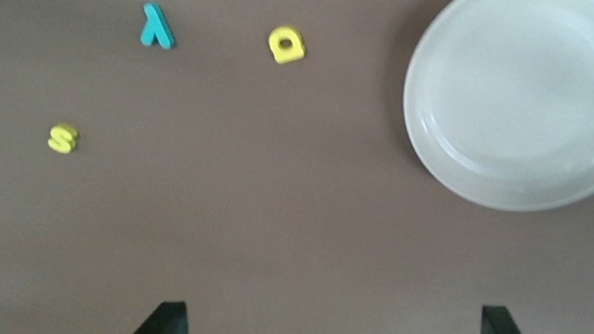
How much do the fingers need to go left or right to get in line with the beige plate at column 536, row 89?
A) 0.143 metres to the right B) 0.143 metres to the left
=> A) 0.143 metres to the right
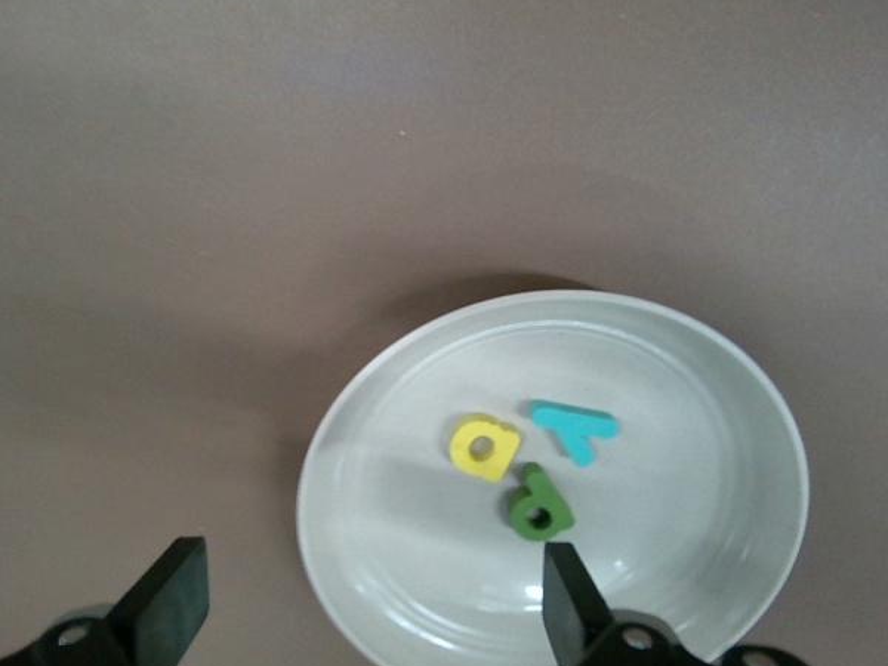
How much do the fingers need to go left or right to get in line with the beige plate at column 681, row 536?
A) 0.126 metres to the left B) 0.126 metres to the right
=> B) 0.126 metres to the right
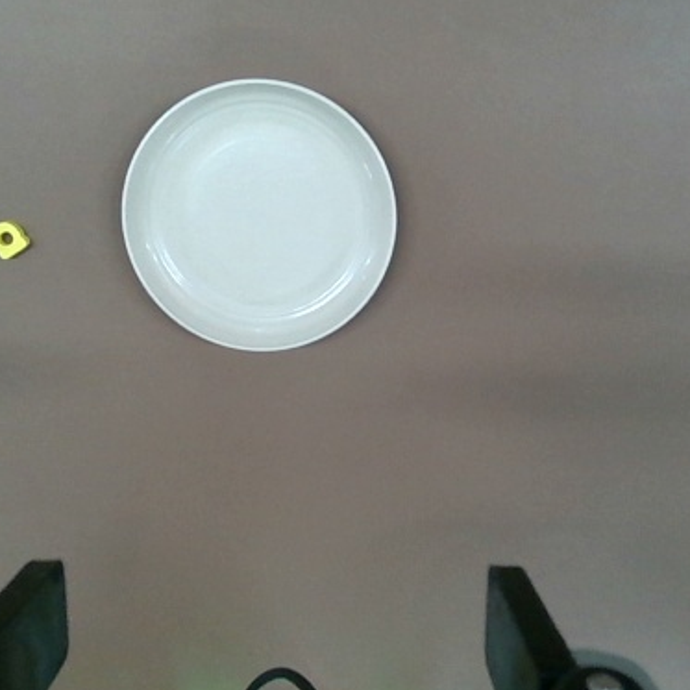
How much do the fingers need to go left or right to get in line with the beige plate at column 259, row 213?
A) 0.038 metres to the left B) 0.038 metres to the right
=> A) 0.038 metres to the left
